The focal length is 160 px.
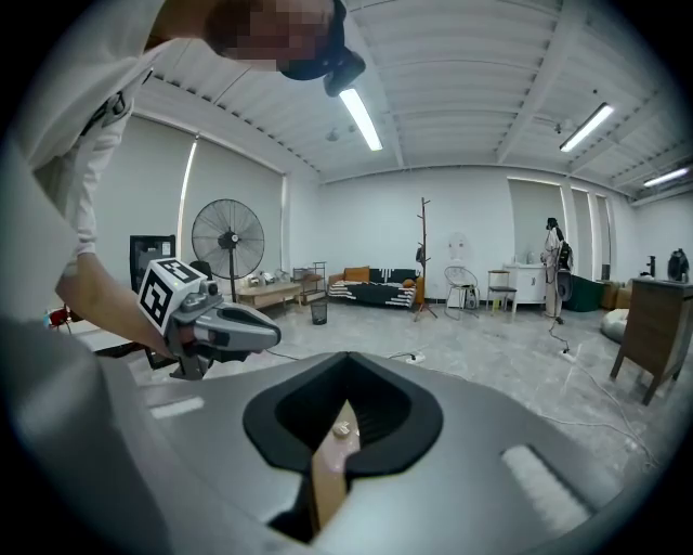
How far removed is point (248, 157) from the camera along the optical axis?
215.4 cm

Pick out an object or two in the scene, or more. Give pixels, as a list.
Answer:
- container (341, 430)

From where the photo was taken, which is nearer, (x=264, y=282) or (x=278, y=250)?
(x=264, y=282)

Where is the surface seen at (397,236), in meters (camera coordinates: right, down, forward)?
(1.013, -0.754, 3.160)

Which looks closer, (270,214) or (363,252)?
(270,214)

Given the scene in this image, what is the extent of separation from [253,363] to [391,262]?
2866mm

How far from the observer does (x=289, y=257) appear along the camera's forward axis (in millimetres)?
3015

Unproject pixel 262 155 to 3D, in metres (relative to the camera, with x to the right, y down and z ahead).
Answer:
(-1.406, -1.971, 2.184)

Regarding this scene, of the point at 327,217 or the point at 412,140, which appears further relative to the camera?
the point at 327,217

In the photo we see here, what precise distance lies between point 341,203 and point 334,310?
7.838ft

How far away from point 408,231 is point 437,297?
4.670 feet

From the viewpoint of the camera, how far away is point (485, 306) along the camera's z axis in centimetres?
256.7

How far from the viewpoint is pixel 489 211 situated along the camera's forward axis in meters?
2.406

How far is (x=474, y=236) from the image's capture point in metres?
2.572

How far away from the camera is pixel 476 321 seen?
193.9cm

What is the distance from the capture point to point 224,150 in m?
1.775

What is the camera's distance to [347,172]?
3343 millimetres

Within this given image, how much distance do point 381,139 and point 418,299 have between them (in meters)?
2.829
